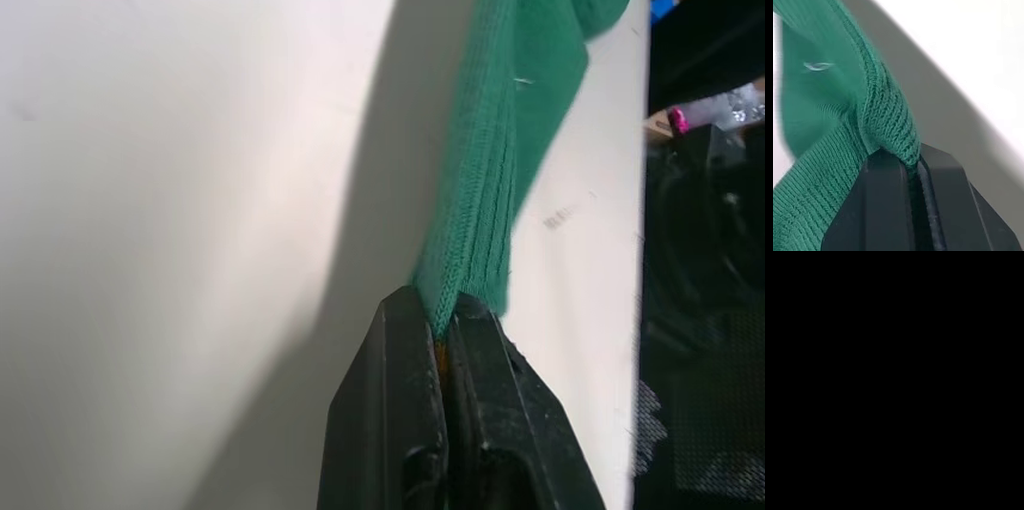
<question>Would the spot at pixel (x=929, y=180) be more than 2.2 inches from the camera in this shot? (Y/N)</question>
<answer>Y</answer>
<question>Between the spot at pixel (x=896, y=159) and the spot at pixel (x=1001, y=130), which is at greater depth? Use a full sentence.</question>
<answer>Given the spot at pixel (x=896, y=159) and the spot at pixel (x=1001, y=130), the farther one from the lens is the spot at pixel (x=1001, y=130).</answer>
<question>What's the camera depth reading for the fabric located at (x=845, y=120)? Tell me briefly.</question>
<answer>The fabric located at (x=845, y=120) sits 4.5 inches from the camera.</answer>
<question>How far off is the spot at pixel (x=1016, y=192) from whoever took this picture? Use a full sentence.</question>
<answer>The range from the camera to the spot at pixel (x=1016, y=192) is 4.3 inches.</answer>
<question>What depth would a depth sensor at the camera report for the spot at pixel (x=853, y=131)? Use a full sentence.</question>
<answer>The spot at pixel (x=853, y=131) appears at a camera distance of 4.2 inches.</answer>
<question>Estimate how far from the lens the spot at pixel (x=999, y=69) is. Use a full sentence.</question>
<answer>The spot at pixel (x=999, y=69) appears at a camera distance of 4.9 inches.</answer>
